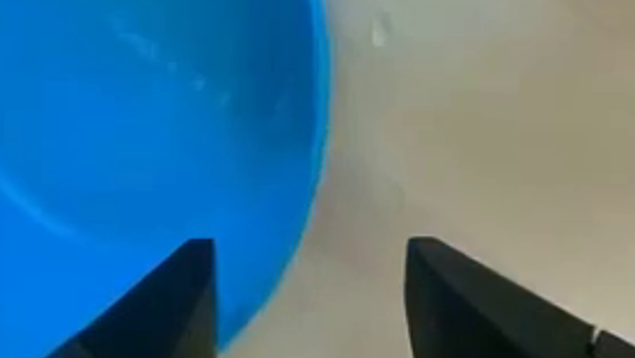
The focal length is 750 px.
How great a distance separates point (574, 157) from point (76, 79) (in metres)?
0.108

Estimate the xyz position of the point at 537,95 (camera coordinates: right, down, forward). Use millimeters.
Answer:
(41, -16, 144)

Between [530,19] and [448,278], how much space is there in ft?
0.226

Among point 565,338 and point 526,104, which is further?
point 526,104

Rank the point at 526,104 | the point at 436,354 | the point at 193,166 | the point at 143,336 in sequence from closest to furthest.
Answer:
the point at 143,336, the point at 436,354, the point at 526,104, the point at 193,166

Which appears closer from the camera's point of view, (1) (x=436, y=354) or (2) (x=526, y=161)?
(1) (x=436, y=354)

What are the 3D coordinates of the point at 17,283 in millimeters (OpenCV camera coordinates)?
(-67, 23, 163)

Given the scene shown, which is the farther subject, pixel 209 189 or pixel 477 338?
pixel 209 189

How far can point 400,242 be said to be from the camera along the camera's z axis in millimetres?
158

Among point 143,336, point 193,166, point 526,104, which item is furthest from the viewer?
point 193,166

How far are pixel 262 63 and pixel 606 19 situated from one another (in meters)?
0.066

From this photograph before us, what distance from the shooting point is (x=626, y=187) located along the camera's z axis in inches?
5.68

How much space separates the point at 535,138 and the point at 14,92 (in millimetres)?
117

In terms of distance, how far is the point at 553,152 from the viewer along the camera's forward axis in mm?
146

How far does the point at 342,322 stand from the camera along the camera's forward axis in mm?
164

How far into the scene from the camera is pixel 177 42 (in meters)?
0.161

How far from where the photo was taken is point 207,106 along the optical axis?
0.533 feet

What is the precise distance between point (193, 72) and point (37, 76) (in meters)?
0.040

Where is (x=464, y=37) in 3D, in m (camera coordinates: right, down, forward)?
(0.028, -0.027, 0.145)

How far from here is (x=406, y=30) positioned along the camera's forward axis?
148mm

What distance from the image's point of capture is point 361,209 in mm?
158

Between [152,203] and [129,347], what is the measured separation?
0.102 metres

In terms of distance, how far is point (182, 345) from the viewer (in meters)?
0.075
